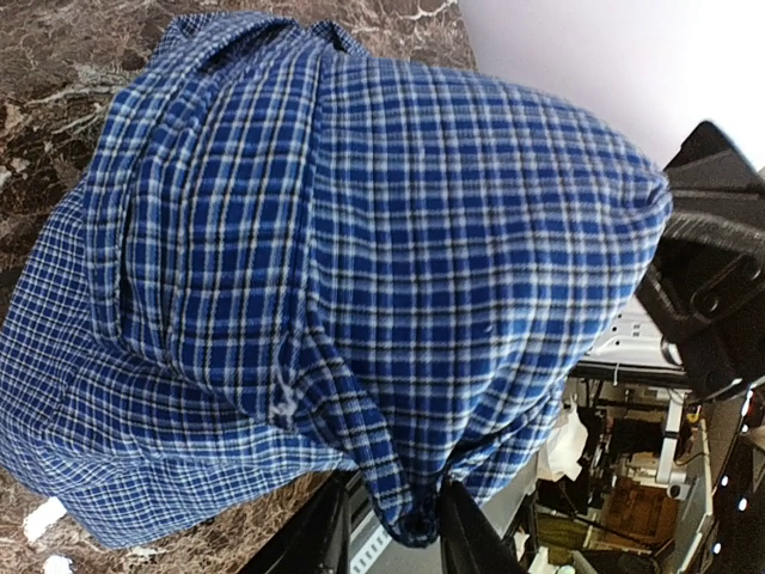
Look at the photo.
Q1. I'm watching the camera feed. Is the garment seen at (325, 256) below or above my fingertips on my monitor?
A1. above

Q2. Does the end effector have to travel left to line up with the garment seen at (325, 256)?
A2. yes

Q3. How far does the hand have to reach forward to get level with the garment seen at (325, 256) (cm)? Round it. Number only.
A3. 2

